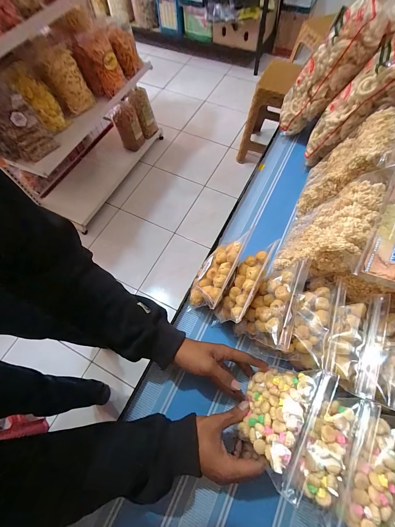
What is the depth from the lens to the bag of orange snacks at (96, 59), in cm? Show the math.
Edge pixels: (83, 33), (113, 97)
Physical size across the line of sight ≈ 34.9 cm
Size in pixels = √((113 - 83)² + (97 - 33)²) = 71 px
Focal length ≈ 240 px
Depth = focal length · physical size / size in pixels = 240 · 34.9 / 71 = 118.0 cm
